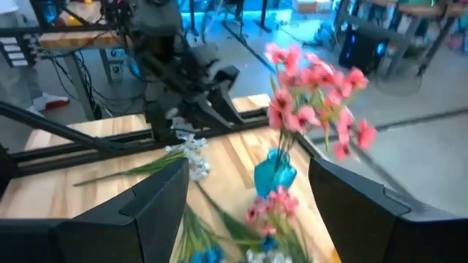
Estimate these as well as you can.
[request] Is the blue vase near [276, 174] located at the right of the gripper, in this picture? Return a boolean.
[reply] True
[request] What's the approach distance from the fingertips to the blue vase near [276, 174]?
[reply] 0.319 m.
